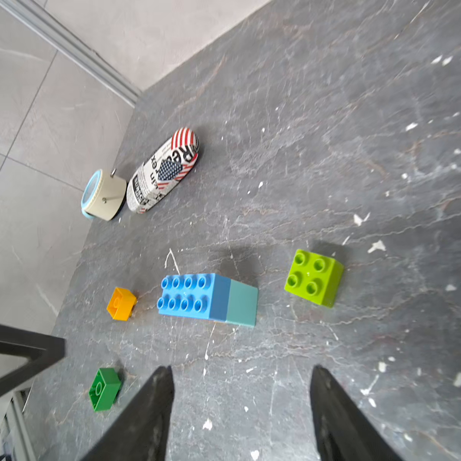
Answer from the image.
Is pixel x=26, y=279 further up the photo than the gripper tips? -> yes
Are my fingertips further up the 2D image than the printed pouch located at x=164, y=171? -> no
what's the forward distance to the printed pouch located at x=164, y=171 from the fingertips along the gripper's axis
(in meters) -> 0.296 m
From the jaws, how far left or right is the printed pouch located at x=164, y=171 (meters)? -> left by 0.115 m
